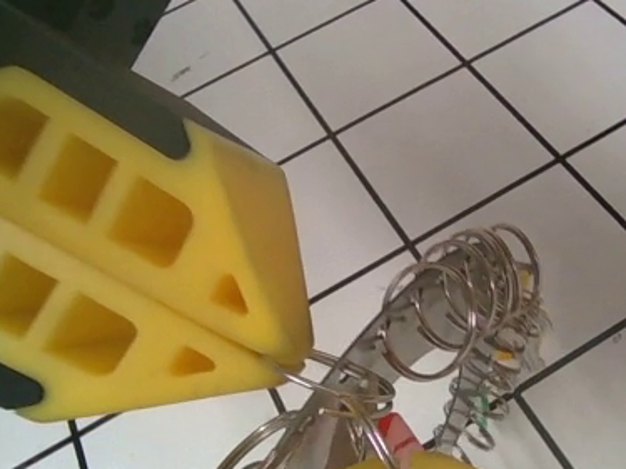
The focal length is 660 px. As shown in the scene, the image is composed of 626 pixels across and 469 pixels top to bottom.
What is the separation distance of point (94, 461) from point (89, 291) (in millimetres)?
273

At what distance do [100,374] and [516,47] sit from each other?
38.4 cm

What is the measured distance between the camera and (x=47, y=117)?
0.10 m

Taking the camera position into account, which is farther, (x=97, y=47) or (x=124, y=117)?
(x=97, y=47)

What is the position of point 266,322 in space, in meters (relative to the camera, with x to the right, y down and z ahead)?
(-0.007, 0.013, 0.099)

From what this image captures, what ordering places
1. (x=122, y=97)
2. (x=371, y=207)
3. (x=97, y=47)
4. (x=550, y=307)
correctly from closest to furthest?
1. (x=122, y=97)
2. (x=97, y=47)
3. (x=550, y=307)
4. (x=371, y=207)

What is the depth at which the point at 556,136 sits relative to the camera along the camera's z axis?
37.1cm

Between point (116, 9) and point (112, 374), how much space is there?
8.1 cm

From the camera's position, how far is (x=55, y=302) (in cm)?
9.9

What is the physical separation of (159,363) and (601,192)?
30.4 cm

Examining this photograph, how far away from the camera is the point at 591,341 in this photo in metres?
0.30

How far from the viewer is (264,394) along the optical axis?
0.33 meters

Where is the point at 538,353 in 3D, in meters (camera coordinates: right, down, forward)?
(0.107, 0.057, 0.303)

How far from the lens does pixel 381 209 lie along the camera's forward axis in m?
0.38

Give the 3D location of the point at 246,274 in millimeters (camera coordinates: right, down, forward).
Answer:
(-9, 6, 98)

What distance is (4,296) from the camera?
101 mm

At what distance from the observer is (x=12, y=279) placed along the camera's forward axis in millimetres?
101

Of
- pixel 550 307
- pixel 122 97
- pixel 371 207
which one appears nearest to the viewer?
pixel 122 97

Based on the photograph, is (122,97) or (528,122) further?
(528,122)

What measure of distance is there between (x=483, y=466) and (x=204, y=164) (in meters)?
0.24

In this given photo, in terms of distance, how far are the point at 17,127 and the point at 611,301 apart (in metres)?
0.28

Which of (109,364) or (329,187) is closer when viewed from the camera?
(109,364)

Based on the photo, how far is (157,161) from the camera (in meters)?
0.10
